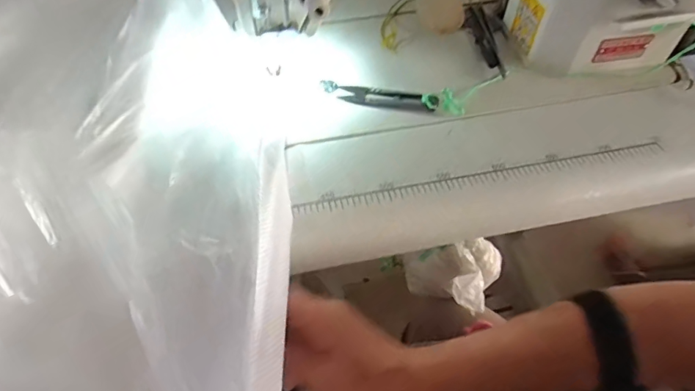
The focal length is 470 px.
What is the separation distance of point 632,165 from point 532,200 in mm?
98

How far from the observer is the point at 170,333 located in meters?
0.285

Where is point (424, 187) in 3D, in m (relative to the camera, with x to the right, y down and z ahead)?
(0.064, -0.007, 0.392)

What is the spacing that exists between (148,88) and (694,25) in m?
0.473

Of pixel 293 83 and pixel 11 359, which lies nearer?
pixel 11 359

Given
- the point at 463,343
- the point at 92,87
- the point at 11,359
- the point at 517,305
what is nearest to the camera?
the point at 11,359

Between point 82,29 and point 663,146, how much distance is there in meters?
0.527

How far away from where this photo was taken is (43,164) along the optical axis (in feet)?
1.000

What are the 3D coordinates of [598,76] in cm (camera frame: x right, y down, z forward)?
(24.0, -11.4, 45.4)

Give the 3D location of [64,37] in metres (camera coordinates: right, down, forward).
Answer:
(-0.248, -0.139, 0.411)

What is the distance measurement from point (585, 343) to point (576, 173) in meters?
0.159

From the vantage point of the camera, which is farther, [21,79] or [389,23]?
[389,23]

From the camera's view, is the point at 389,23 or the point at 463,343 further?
the point at 389,23

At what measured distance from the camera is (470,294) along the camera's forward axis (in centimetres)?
54.0

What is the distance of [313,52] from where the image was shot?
19.10 inches

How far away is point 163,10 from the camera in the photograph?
1.394ft

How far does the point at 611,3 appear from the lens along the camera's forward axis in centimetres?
40.9

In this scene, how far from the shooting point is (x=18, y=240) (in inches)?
10.93

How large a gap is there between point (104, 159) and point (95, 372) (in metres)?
0.152

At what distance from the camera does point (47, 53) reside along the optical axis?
0.402m

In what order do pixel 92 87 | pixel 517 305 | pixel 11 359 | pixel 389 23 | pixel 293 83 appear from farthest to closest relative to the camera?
pixel 517 305 > pixel 389 23 > pixel 293 83 > pixel 92 87 > pixel 11 359

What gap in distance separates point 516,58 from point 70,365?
45.9 centimetres

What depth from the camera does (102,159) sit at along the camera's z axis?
1.133ft
